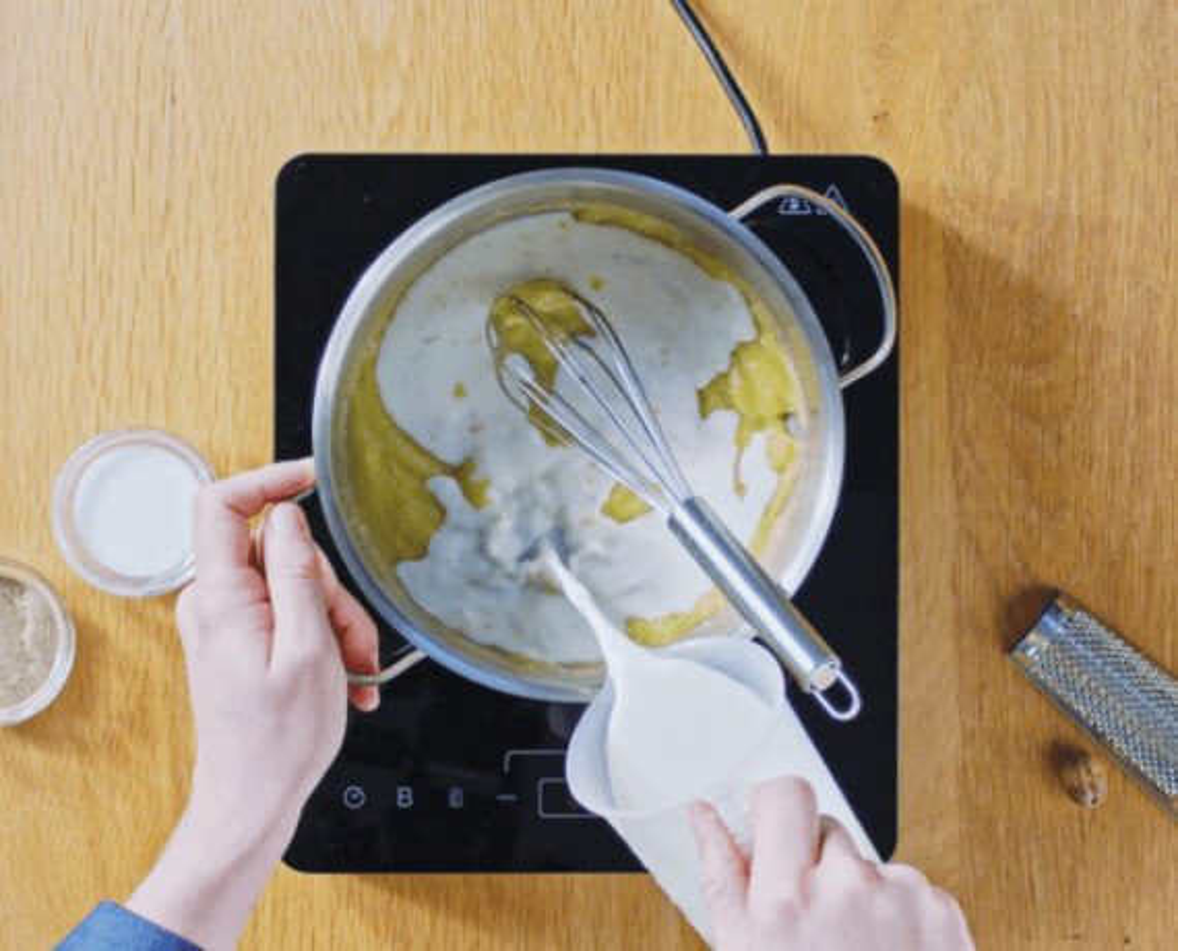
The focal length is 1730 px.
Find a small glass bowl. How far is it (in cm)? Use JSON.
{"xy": [73, 499], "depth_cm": 81.8}
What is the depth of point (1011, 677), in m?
0.82
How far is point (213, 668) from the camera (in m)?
0.73
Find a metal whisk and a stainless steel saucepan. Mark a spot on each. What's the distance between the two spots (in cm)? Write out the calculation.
Metal whisk: pixel (652, 470), depth ≈ 74.6 cm
Stainless steel saucepan: pixel (697, 230), depth ≈ 75.6 cm
Offset across the image ≈ 10.7 cm
Depth offset = 75.6 − 74.6 = 1.0 cm
Total distance = √(offset across the image² + depth offset²) = √(10.7² + 1.0²) = 10.7 cm
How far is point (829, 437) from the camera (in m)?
0.73
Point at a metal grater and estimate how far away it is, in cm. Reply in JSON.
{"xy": [1106, 693], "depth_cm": 80.8}
